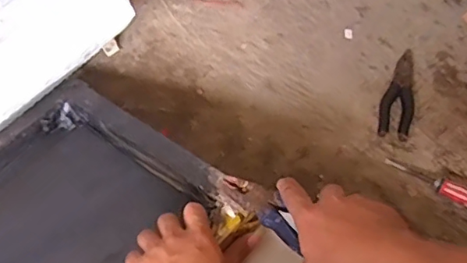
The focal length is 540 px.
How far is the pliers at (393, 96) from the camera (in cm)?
80.2
